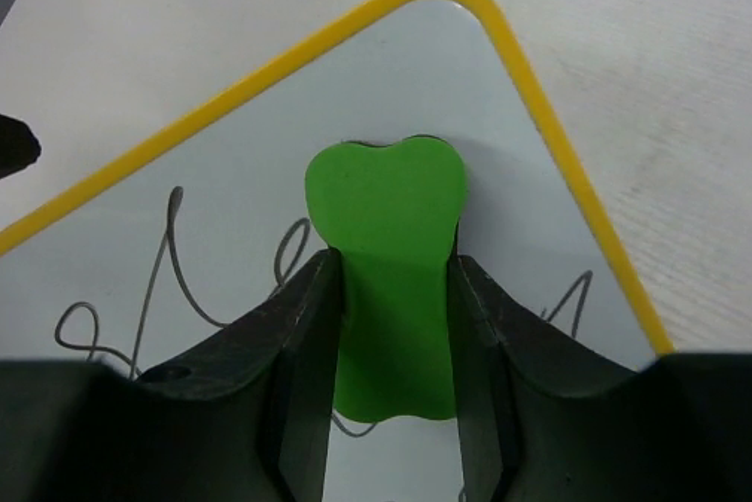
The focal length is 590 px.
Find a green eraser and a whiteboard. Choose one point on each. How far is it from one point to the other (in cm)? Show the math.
Green eraser: at (384, 204), depth ~ 14.1 cm
Whiteboard: at (410, 66), depth ~ 15.3 cm
Difference in the image plane ~ 3.6 cm
Depth difference = 15.3 - 14.1 = 1.2 cm
Distance = sqrt(difference in the image plane**2 + depth difference**2) = sqrt(3.6**2 + 1.2**2) = 3.8 cm
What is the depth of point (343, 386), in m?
0.144
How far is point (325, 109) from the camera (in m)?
0.157
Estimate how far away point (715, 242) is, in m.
0.245
